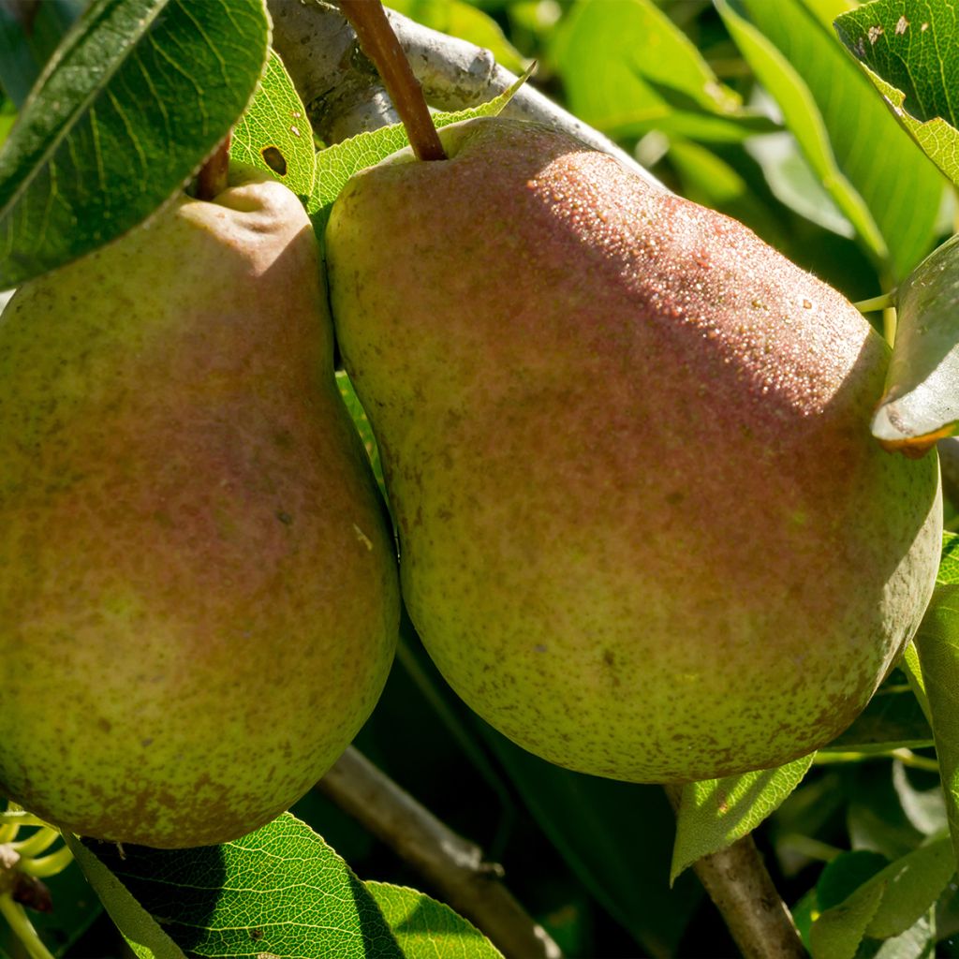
* **farther from viewpoint the pear at x=624, y=460 vs the sunlit leaf at x=278, y=131:** the sunlit leaf
* **the pear at x=624, y=460 physical width:** 6 centimeters
* **the brown stem at x=214, y=171 distance from lens:** 25 centimeters
